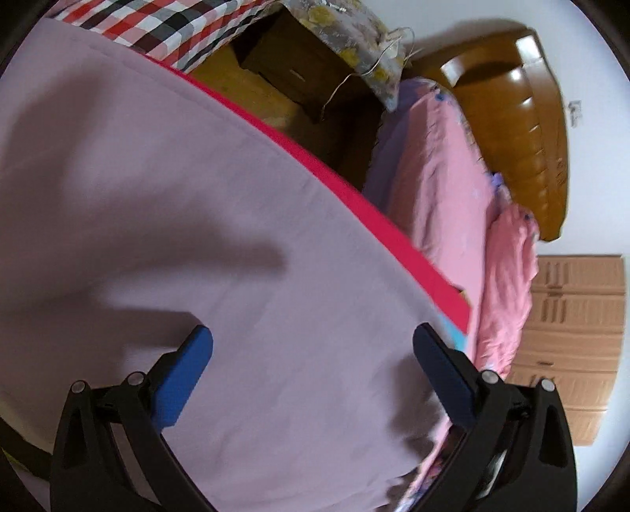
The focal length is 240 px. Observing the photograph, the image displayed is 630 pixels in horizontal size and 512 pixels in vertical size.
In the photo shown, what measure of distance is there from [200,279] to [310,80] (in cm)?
88.5

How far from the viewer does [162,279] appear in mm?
97

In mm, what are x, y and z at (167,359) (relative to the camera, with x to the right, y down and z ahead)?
(-56, 38, 75)

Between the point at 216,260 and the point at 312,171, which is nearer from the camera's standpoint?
the point at 216,260

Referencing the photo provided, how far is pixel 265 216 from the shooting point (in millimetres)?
130

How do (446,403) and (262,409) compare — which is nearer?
(446,403)

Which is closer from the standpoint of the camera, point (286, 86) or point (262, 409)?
point (262, 409)

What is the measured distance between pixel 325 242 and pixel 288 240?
0.029m

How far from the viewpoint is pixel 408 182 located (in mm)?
559

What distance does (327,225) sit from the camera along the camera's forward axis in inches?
6.25

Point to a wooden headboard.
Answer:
(519, 129)

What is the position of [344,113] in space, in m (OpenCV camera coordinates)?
(0.133, -0.641, 0.927)

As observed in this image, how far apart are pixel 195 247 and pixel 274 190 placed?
0.181 feet

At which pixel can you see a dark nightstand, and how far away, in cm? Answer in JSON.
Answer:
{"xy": [300, 67], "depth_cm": 65.2}

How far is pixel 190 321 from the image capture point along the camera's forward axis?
105 mm

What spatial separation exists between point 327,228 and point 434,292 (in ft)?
0.660

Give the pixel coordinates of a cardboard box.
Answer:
(570, 343)

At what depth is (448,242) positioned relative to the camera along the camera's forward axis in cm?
55.4

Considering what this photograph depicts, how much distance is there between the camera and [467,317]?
40.6 cm

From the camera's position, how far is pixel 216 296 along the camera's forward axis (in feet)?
0.373
